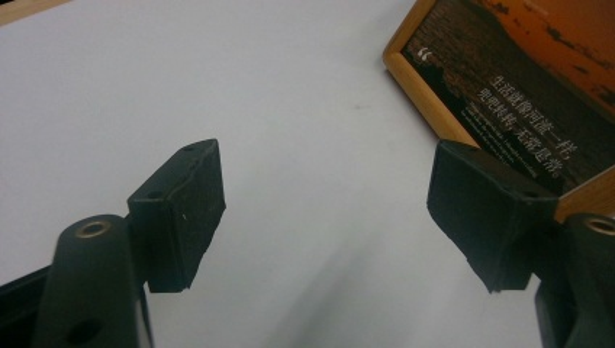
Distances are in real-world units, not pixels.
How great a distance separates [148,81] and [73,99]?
5.2 cm

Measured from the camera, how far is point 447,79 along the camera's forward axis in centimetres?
20.4

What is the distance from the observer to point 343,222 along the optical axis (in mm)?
170

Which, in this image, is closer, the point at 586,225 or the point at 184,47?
the point at 586,225

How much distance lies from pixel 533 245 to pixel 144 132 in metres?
0.211

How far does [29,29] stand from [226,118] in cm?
22.0

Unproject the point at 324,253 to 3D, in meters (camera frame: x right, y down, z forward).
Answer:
(0.008, 0.040, 0.159)

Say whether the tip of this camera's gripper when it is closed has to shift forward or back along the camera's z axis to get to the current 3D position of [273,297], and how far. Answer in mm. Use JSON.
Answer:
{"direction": "forward", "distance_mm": 37}

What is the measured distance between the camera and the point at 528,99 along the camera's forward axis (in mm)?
171

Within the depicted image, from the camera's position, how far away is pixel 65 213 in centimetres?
16.7

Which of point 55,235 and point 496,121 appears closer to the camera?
point 55,235

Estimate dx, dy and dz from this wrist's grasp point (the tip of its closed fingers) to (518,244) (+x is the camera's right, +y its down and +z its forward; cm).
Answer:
(4.6, 2.2, -3.2)

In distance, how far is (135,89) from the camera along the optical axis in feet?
0.760

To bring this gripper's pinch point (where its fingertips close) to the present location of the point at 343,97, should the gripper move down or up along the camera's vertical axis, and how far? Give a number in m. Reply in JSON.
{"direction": "up", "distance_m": 0.052}

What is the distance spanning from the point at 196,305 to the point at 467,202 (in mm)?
120

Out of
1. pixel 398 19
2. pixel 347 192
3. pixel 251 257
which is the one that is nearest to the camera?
pixel 251 257

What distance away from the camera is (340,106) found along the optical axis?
0.228 metres

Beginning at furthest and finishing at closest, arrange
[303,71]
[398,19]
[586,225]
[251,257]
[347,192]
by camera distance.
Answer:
[398,19] → [303,71] → [347,192] → [251,257] → [586,225]

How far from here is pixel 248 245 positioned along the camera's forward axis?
160mm

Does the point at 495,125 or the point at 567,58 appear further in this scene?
the point at 495,125

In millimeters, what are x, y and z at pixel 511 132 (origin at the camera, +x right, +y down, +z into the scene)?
(116, -24, 178)

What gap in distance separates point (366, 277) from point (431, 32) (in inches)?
6.57

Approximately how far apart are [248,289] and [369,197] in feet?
0.267

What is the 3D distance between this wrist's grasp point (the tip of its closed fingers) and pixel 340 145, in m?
0.099

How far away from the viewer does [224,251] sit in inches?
6.20

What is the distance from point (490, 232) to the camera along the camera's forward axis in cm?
8.0

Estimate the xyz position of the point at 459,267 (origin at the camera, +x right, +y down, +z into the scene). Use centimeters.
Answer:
(7.5, 4.6, 15.6)
